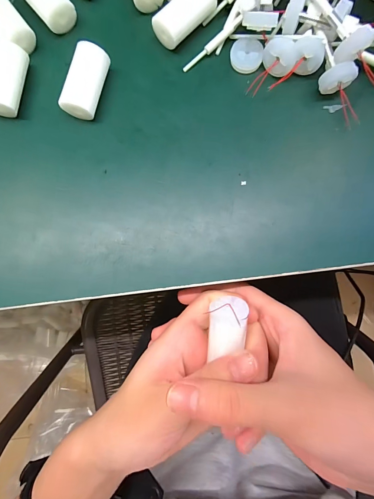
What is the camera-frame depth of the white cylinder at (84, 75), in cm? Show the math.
Opposite edges: (97, 45), (73, 117)
True size parallel to the image plane: about 4.7 cm
Size in the image = sqrt((97 - 73)^2 + (117 - 45)^2) = 76 px
Focal length: about 280 px
Distance from the camera = focal length * true size / size in the image = 280 * 4.7 / 76 = 17.3 cm
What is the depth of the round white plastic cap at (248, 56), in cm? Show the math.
Opposite edges: (246, 37), (246, 74)
True size parallel to the image plane: about 2.4 cm
Size in the image = 74 - 37 = 37 px
Distance from the camera = focal length * true size / size in the image = 280 * 2.4 / 37 = 18.2 cm
